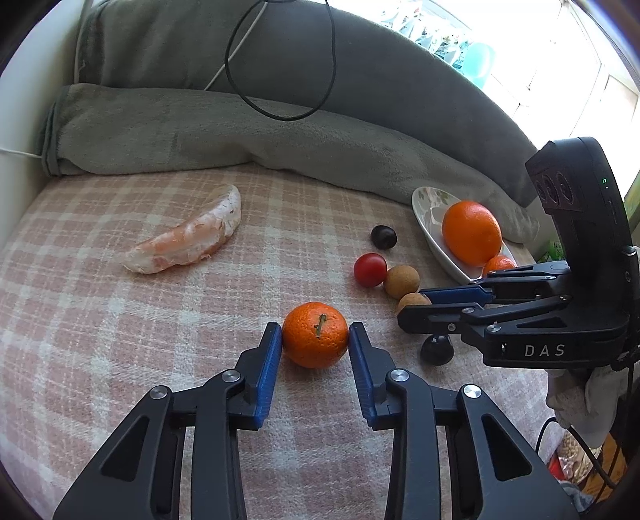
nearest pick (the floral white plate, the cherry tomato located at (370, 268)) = cherry tomato
